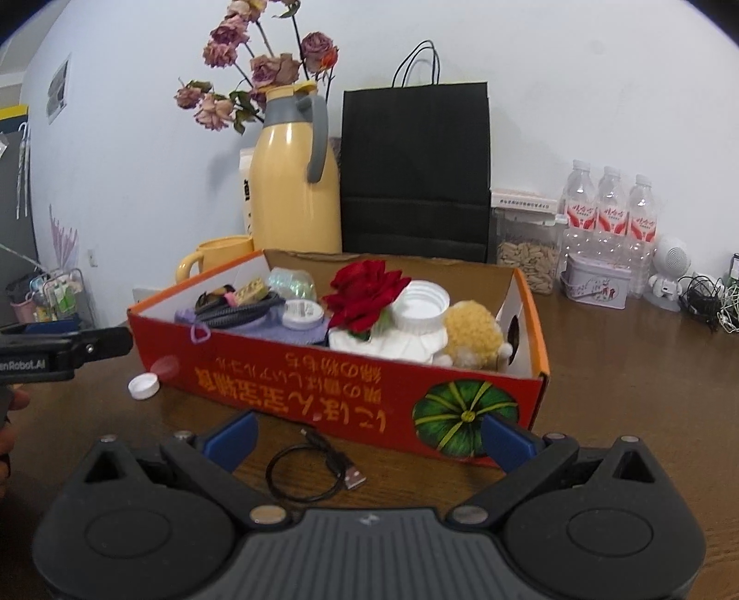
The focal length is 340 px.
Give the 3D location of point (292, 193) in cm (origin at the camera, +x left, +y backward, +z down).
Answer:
(10.9, -44.2, -19.4)

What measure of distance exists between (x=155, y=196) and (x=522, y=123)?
3.436 ft

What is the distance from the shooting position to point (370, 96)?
0.483 metres

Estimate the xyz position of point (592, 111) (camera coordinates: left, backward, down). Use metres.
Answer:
(-0.400, -0.425, -0.401)

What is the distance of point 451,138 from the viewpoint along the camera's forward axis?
458mm

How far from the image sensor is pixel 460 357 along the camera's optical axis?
10.28 inches

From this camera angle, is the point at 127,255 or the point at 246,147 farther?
the point at 127,255

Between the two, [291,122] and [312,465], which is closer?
[312,465]

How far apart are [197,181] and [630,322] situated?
103.3 cm

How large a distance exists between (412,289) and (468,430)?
10.4 centimetres

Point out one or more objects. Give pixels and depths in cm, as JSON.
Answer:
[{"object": "red box", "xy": [351, 393], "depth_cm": 19.7}, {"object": "desk", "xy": [624, 369], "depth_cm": 28.7}]

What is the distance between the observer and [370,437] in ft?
0.691

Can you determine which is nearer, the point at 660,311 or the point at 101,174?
the point at 660,311

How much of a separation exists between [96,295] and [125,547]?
181.9 cm

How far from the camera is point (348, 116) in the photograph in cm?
50.8

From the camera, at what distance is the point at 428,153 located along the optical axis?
48.5 cm

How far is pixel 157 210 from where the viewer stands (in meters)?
0.903

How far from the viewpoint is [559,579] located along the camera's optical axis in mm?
35
